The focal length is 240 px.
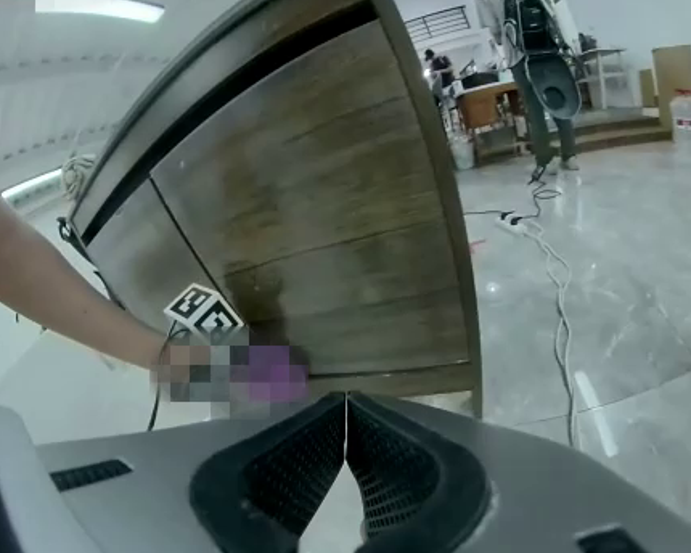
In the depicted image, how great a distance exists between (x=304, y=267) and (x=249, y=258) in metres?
0.085

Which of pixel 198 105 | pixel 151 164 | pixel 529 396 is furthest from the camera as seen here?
pixel 529 396

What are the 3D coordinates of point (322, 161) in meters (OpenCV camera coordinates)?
(-0.025, -0.123, 0.245)

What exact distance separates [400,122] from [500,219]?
1.132m

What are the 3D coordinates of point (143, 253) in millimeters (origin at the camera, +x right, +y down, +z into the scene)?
(-385, -44, 387)

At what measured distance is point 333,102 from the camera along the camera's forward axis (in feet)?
0.688

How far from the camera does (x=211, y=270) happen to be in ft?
1.218

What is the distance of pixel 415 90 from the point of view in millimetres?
188

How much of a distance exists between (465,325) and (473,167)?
248.7cm

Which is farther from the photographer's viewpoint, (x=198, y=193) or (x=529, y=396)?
(x=529, y=396)

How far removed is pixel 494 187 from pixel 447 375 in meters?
1.670

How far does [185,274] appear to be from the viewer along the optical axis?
1.272ft

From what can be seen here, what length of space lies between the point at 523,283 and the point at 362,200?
73.3 centimetres

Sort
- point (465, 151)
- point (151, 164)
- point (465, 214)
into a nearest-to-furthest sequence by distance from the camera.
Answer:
point (151, 164) → point (465, 214) → point (465, 151)

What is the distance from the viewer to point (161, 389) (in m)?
0.288

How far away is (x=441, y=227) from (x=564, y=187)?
5.241ft

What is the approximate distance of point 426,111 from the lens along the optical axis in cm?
19.6

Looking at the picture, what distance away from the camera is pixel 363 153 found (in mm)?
232

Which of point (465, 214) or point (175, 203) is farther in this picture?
point (465, 214)

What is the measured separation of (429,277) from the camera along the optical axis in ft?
0.956

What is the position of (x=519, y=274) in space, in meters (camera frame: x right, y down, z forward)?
(0.613, -0.008, 0.749)

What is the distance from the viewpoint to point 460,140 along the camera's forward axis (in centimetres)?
216.5
